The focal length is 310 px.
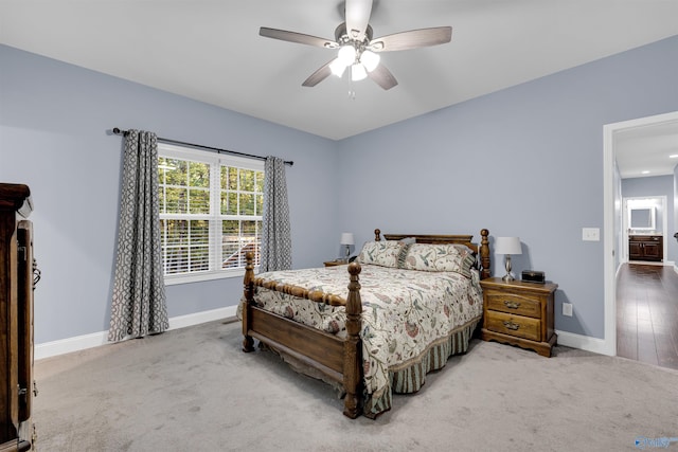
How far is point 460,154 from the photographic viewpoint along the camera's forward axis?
3939 millimetres

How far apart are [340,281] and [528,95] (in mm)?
2846

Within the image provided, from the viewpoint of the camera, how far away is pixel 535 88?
3.34 m

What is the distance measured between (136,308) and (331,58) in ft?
10.4

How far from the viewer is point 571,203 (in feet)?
10.2

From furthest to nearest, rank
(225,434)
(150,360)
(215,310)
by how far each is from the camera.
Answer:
(215,310)
(150,360)
(225,434)

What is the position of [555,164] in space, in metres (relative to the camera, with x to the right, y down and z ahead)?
(2.22, -0.63, 3.22)

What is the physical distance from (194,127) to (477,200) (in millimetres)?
3568

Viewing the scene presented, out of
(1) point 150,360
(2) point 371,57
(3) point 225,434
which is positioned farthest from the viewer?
(1) point 150,360

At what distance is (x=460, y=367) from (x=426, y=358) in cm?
44

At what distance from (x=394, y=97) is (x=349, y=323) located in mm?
2858

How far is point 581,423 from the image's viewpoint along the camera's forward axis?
1.89m

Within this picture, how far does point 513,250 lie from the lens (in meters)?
3.15

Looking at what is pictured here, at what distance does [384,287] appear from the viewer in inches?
99.3

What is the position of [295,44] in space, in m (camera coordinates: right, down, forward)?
(-0.38, -1.56, 2.69)

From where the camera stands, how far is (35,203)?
9.34 ft

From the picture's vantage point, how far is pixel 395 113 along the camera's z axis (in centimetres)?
430

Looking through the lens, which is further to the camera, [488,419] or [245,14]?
[245,14]

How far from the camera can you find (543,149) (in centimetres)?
329

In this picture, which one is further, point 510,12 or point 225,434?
point 510,12

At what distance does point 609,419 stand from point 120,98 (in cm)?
491

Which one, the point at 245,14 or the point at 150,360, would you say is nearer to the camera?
the point at 245,14

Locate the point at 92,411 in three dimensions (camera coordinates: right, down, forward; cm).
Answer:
(-161, 121, 205)
